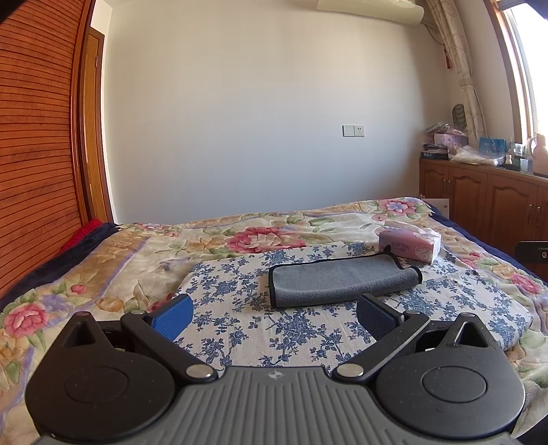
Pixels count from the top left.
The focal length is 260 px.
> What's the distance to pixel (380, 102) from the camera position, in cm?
Around 162 centimeters
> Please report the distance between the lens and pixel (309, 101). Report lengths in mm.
Around 1610 millimeters
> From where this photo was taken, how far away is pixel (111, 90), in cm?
Around 144 centimeters
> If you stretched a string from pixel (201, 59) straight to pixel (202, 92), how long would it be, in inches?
Around 11 inches
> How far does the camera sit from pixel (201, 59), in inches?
Around 57 inches
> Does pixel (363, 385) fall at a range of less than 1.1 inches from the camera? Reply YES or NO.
NO
